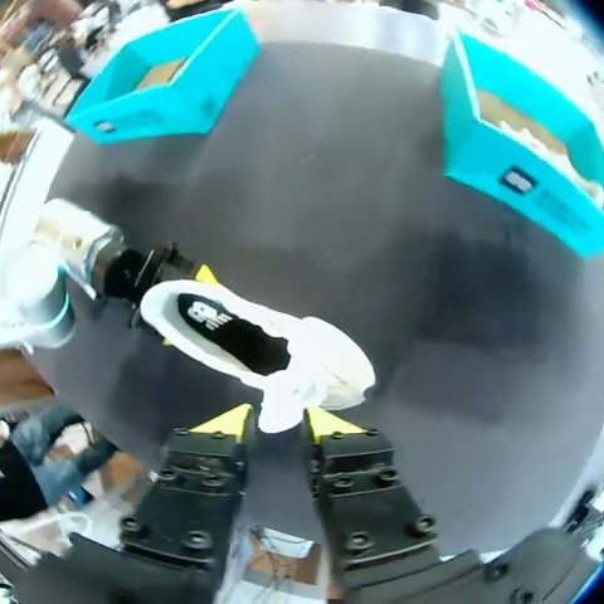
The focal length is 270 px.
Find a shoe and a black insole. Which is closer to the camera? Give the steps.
Shoe: pixel (303, 364), depth ≈ 25.0 cm
Black insole: pixel (264, 355), depth ≈ 33.3 cm
Depths: 25.0 < 33.3
Closer: shoe
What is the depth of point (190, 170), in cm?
40.1
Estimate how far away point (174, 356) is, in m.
0.391
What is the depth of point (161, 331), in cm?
29.3
